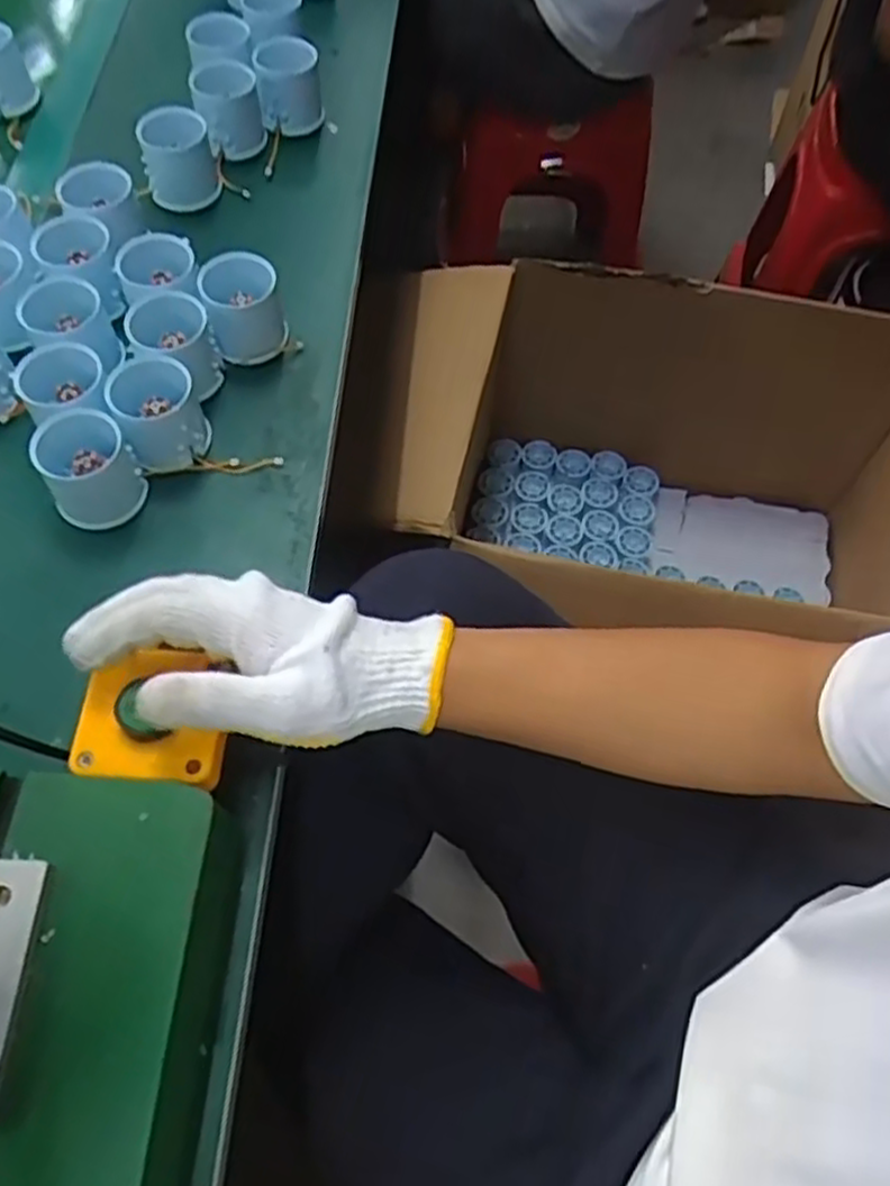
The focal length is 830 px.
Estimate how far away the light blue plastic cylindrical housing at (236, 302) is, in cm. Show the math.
Opposite edges: (242, 251), (242, 366)
Actual size ≈ 7.9 cm
Size in pixels = 366 - 251 = 115 px
Distance from the camera = focal length × actual size / size in pixels = 830 × 7.9 / 115 = 57.0 cm
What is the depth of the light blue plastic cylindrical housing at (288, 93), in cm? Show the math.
Opposite edges: (283, 35), (293, 138)
Actual size ≈ 8.5 cm
Size in pixels = √((293 - 283)² + (138 - 35)²) = 103 px
Distance from the camera = focal length × actual size / size in pixels = 830 × 8.5 / 103 = 68.5 cm
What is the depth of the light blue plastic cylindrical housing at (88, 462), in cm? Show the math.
Opposite edges: (57, 413), (119, 526)
Actual size ≈ 7.8 cm
Size in pixels = √((119 - 57)² + (526 - 413)²) = 129 px
Distance from the camera = focal length × actual size / size in pixels = 830 × 7.8 / 129 = 50.2 cm
